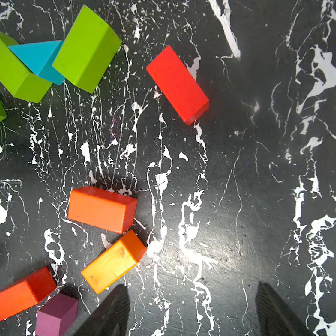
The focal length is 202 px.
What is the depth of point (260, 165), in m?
0.21
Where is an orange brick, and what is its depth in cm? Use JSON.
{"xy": [113, 262], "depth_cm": 20.8}
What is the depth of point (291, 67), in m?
0.20
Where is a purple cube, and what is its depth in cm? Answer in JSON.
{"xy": [56, 316], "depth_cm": 22.6}
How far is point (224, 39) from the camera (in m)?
0.20
